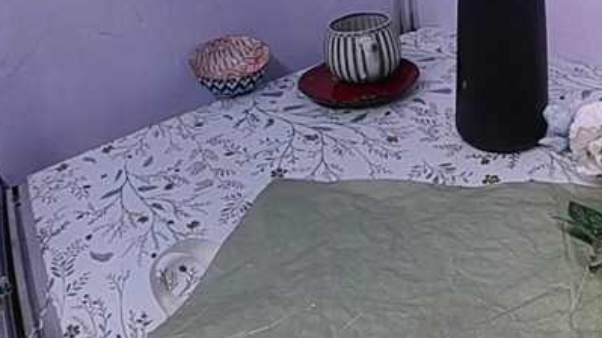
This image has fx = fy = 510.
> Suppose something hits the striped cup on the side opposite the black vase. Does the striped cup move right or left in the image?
right
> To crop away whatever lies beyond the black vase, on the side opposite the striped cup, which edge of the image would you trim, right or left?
right
